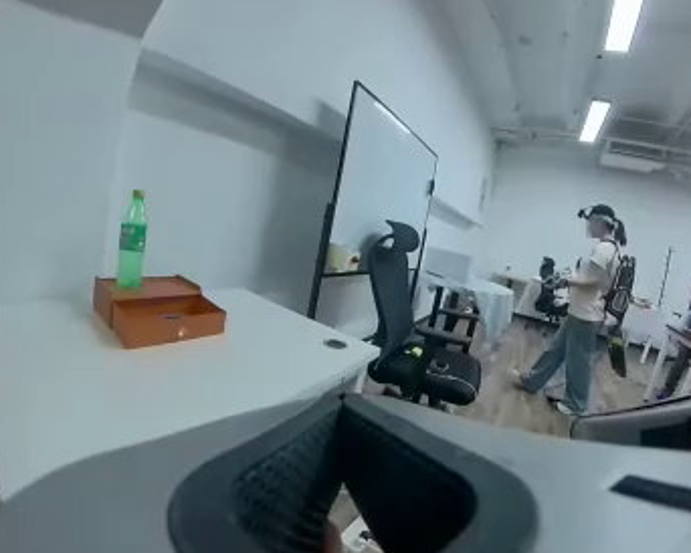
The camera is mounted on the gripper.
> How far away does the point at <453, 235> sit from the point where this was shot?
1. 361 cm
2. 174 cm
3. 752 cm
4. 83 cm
1
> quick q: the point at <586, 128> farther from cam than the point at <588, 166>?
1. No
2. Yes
1
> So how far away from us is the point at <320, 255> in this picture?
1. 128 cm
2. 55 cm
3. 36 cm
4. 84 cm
1
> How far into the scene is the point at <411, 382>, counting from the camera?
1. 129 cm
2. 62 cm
1
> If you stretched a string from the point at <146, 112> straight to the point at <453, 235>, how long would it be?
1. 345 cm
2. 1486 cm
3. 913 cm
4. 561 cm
1
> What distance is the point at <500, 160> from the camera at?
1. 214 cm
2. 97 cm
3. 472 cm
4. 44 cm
3
